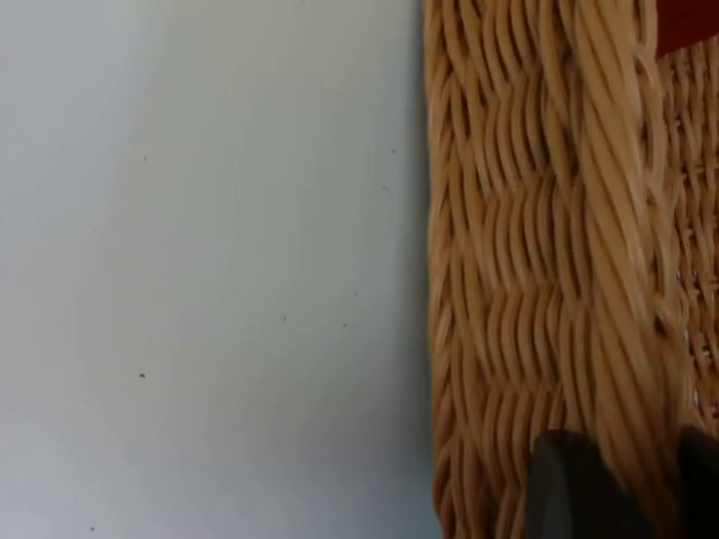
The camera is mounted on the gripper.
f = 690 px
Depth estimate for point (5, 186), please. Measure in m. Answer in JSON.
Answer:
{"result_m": 0.129}
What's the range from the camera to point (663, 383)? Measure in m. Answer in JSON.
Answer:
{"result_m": 0.113}
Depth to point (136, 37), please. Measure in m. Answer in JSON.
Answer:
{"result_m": 0.144}
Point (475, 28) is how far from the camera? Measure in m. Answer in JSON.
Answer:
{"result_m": 0.157}
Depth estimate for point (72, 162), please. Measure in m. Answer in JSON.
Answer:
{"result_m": 0.136}
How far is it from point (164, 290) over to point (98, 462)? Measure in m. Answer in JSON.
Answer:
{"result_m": 0.037}
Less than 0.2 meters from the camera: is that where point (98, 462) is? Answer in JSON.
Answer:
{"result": true}
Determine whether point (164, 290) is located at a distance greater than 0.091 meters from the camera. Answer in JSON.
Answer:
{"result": true}
